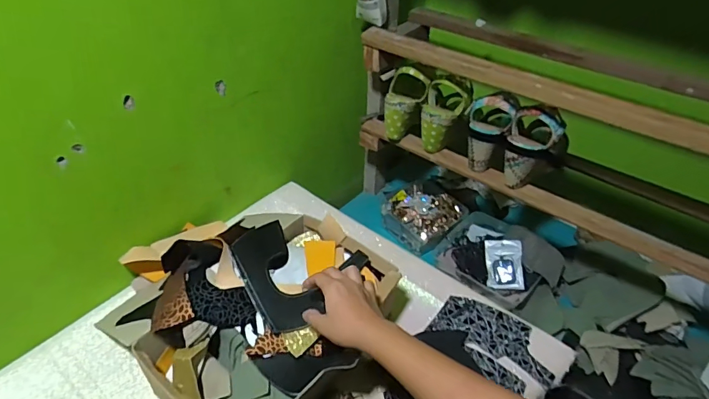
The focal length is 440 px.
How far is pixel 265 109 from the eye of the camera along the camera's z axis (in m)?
0.820

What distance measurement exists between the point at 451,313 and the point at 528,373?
136mm

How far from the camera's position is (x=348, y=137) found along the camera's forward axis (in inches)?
40.46

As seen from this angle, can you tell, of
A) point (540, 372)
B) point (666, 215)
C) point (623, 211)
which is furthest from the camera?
point (623, 211)

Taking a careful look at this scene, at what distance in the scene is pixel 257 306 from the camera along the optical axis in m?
0.604

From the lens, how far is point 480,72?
708 millimetres

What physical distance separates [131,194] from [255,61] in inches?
11.66

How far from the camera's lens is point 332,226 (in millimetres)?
706

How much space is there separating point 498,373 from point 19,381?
682 mm

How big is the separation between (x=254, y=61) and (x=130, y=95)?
221mm

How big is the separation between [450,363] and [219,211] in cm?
55.6

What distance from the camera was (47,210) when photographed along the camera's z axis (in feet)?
1.929

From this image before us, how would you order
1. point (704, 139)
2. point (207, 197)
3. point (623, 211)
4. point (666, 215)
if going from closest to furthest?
1. point (704, 139)
2. point (207, 197)
3. point (666, 215)
4. point (623, 211)

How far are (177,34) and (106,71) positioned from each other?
0.107 meters

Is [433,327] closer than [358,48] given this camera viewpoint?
Yes

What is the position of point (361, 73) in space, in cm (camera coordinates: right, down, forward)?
(1.6, -27.0, 94.4)

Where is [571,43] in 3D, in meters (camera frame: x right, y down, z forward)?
(0.452, -0.325, 0.917)

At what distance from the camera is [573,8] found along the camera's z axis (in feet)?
2.830

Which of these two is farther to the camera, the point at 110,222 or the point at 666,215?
the point at 666,215

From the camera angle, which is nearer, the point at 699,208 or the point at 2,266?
the point at 2,266

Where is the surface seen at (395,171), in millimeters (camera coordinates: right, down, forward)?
(115, -79, 1228)

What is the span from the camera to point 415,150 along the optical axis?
0.891 metres

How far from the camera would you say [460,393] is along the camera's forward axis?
15.22 inches
